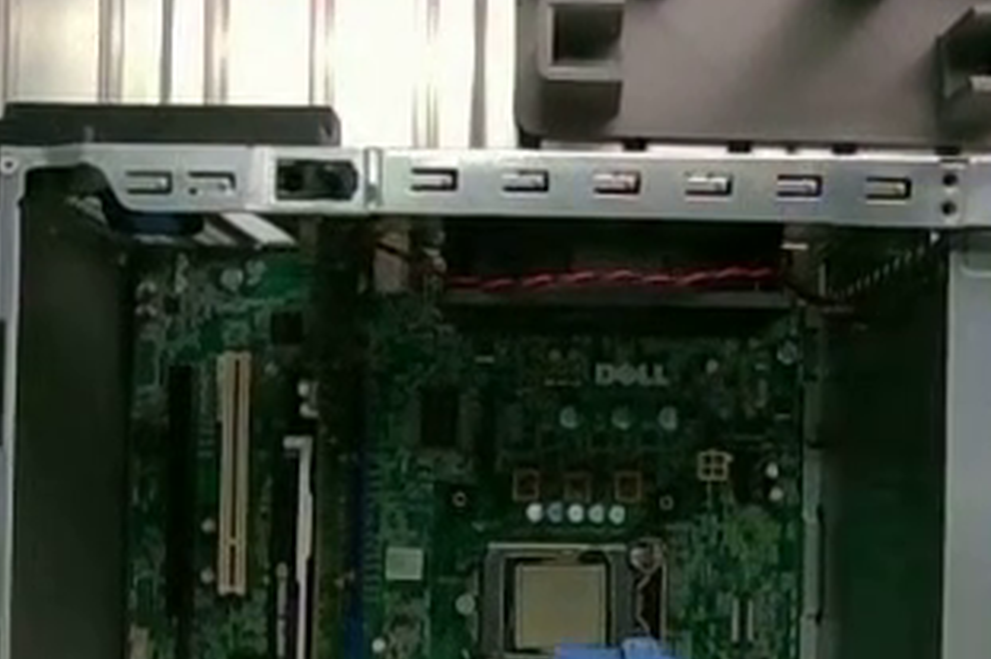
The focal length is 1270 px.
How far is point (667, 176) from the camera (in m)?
0.30
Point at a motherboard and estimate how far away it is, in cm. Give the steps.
Location: (399, 491)
Edge pixels: (131, 581), (800, 597)
Size in pixels = sqrt((800 - 131)^2 + (597 - 581)^2) = 669 px
Real size ≈ 24.2 cm
Depth = focal length * real size / size in pixels = 1270 * 24.2 / 669 = 45.9 cm
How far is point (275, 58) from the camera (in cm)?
47.1
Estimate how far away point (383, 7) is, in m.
0.47
